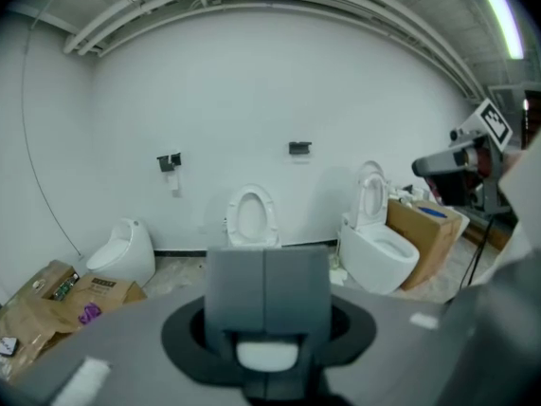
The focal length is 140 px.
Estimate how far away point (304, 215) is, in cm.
135.3
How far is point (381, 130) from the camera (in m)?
1.081
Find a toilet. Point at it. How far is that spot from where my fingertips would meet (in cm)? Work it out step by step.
Where the fingertips would meet: at (273, 275), depth ≈ 11.0 cm
Toilet: at (250, 210), depth ≈ 98.2 cm
Ahead = object depth − fingertip depth = 98.2 − 11.0 = 87.2 cm
Right of the fingertips ≈ -9.7 cm
Down from the fingertips ≈ -5.3 cm
Total distance = √(ahead² + right² + down²) = √(87.2² + (-9.7)² + (-5.3)²) = 87.9 cm
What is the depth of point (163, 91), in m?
0.863
